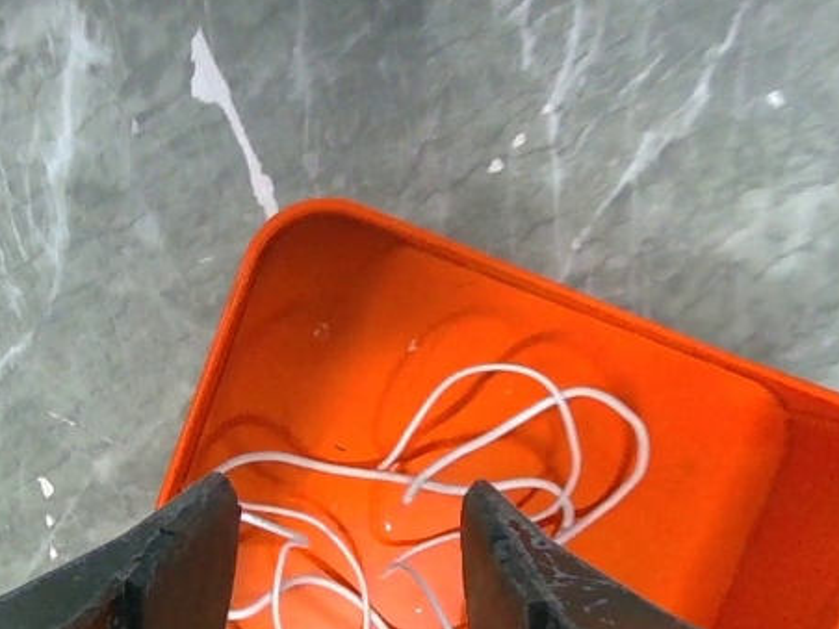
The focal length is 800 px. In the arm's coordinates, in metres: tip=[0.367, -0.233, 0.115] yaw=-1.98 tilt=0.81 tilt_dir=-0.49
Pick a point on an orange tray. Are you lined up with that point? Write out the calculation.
Orange tray: pixel (368, 307)
Going straight down, the gripper lands at: (332, 424)
Offset right in the image ≈ 0.010 m
Offset up in the image ≈ 0.037 m
Image right, in the arm's axes = (cos(yaw), sin(yaw)) = (cos(-1.98), sin(-1.98)) = (-0.398, -0.917)
Image up, in the arm's axes = (-sin(yaw), cos(yaw)) = (0.917, -0.398)
Move = offset right × image right + offset up × image up = 0.010 × (-0.398, -0.917) + 0.037 × (0.917, -0.398) = (0.030, -0.024) m
Target = tip + move = (0.367, -0.233) + (0.030, -0.024) = (0.397, -0.257) m
Distance to move = √(0.030² + (-0.024)²) = 0.038 m
Lined up (within 0.02 m)? 0.038 ≥ 0.02, so no
